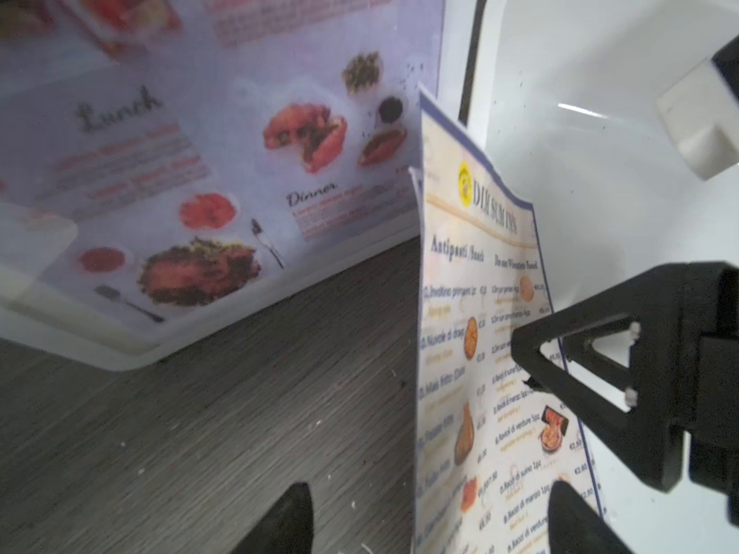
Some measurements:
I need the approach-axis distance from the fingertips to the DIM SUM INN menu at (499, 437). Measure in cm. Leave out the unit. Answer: 5.0
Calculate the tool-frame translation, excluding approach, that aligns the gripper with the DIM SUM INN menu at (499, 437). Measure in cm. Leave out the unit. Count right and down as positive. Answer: +3.3, +3.0
